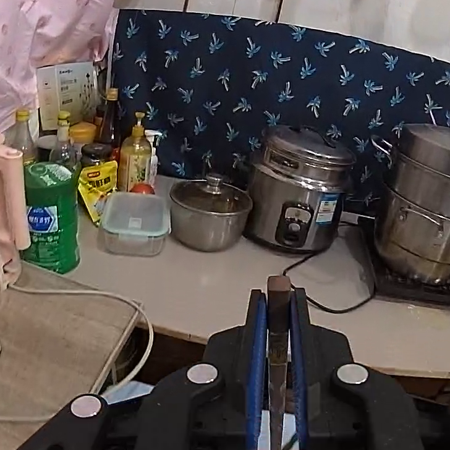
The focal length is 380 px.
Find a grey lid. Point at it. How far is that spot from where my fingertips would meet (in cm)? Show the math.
Where the fingertips would meet: pixel (276, 299), depth ~ 13.1 cm
Grey lid: pixel (209, 194), depth ~ 84.0 cm
Forward = object depth - fingertip depth = 84.0 - 13.1 = 70.9 cm
Right of the fingertips ~ -15.2 cm
Down from the fingertips ~ -4.9 cm
Total distance = sqrt(forward**2 + right**2 + down**2) = sqrt(70.9**2 + (-15.2)**2 + (-4.9)**2) = 72.7 cm
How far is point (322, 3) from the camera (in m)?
1.038
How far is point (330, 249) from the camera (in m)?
0.985
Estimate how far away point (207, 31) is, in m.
0.985
